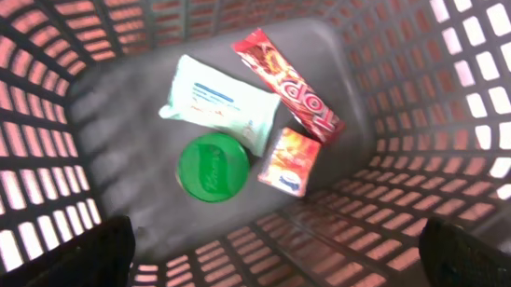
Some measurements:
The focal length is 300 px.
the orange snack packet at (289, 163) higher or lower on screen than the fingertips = higher
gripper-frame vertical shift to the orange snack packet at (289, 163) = down 5.2 inches
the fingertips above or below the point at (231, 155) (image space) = below
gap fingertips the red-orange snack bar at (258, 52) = 13.0 inches
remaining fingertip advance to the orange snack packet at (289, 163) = 9.6 inches
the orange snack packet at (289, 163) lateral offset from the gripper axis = right 0.7 inches
